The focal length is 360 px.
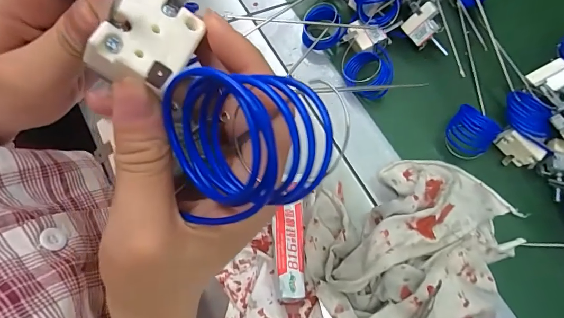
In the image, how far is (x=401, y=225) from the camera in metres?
0.32

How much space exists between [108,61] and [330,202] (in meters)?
0.26

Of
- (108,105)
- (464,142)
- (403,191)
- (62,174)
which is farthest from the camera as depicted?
(464,142)

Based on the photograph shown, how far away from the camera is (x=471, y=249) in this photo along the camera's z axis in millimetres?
296

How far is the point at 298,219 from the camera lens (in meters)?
0.32

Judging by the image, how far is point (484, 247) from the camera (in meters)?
0.31

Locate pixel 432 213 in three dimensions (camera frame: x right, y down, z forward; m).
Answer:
(0.130, 0.047, 0.311)

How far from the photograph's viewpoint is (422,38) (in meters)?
0.39

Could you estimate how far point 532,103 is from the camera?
343mm

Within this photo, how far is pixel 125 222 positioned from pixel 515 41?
0.66 meters

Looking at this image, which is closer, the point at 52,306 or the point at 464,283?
the point at 52,306

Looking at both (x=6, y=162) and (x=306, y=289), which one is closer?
(x=6, y=162)

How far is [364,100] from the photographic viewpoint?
391 mm

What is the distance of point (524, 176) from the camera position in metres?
0.36

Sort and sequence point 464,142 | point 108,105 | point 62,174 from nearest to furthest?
1. point 108,105
2. point 62,174
3. point 464,142

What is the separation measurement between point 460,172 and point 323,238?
0.511ft

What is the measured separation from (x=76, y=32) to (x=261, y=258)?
24.2 cm

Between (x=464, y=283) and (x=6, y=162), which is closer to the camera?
(x=6, y=162)

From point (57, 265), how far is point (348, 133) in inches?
11.31

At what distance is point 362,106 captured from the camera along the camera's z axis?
0.39 m

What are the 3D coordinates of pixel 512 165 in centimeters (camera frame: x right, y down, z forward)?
(23.2, 0.6, 36.2)

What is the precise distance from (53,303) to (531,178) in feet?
1.32

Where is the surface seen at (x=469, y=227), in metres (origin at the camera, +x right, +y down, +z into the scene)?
(0.165, 0.060, 0.317)
